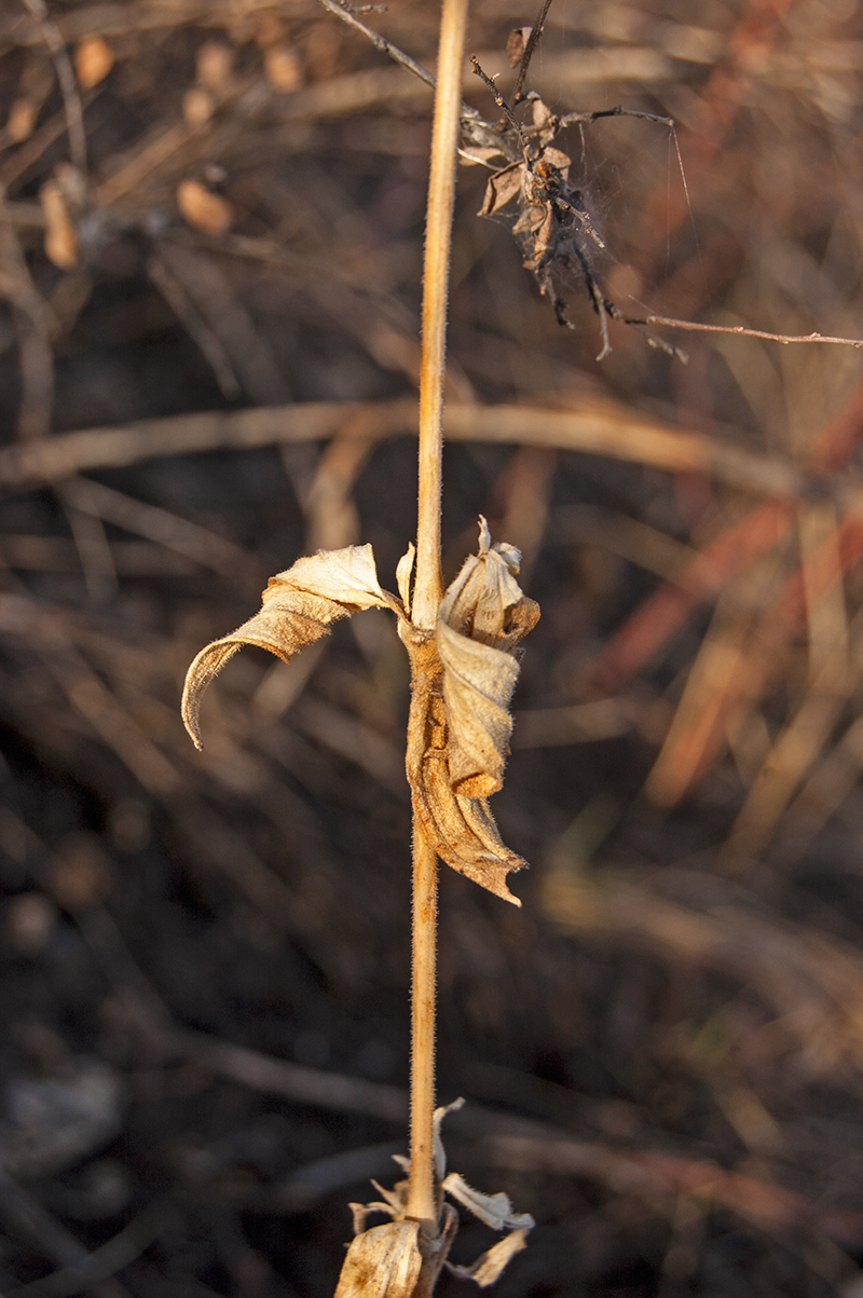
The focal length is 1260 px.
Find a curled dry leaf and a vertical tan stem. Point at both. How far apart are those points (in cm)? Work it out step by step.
Curled dry leaf: pixel (467, 711), depth: about 18.7 cm
Vertical tan stem: pixel (422, 1037), depth: about 20.2 cm
Offset in the image plane: about 5.4 cm
Depth offset = 20.2 - 18.7 = 1.5 cm
Straight-line distance = sqrt(offset in the image plane^2 + depth offset^2) = sqrt(5.4^2 + 1.5^2) = 5.6 cm
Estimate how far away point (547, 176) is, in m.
0.20
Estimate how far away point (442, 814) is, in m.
0.20
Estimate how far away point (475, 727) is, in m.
0.19
